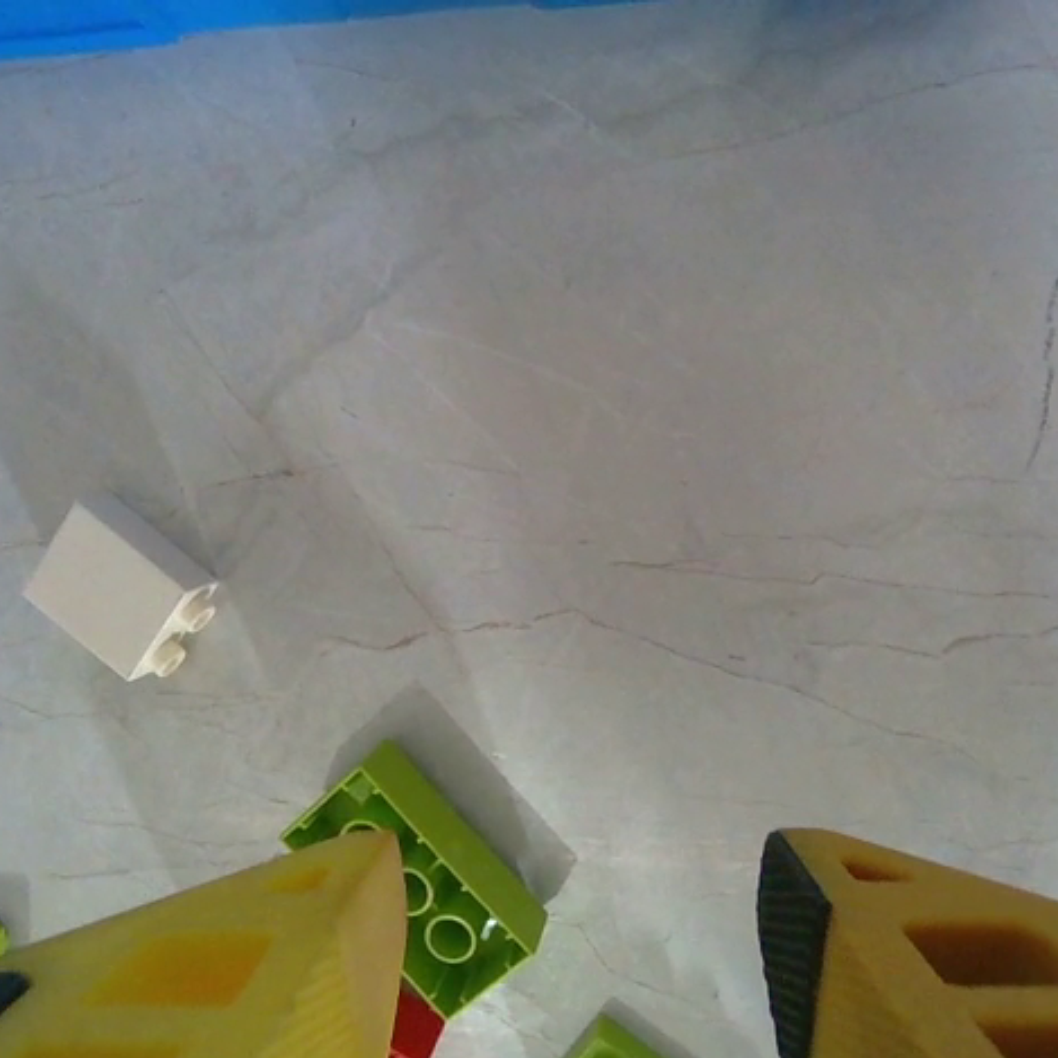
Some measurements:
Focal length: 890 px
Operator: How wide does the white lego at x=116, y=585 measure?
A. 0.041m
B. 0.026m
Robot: A
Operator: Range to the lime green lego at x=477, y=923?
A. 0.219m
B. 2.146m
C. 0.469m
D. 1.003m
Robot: A
